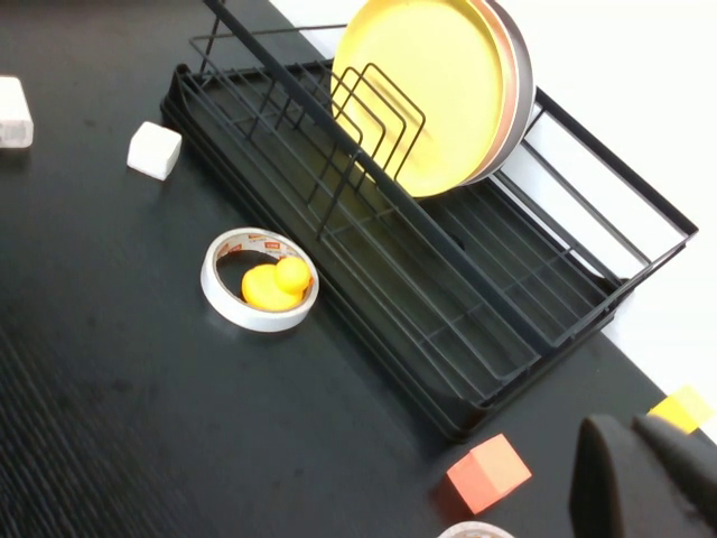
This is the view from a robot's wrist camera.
direct distance point (85, 258)–the orange cube at pixel (487, 472) (cm) ... 33
range to point (392, 432) (cm) ... 52
the orange cube at pixel (487, 472) z-depth (cm) ... 49
the plate at pixel (431, 79) camera depth (cm) ... 66
camera distance point (556, 359) minus point (106, 463) (cm) ... 22
point (667, 142) to the plate at pixel (431, 79) dist (cm) ... 23
camera-to-point (380, 350) distance (cm) ... 56
camera-to-point (315, 388) distance (cm) ... 51
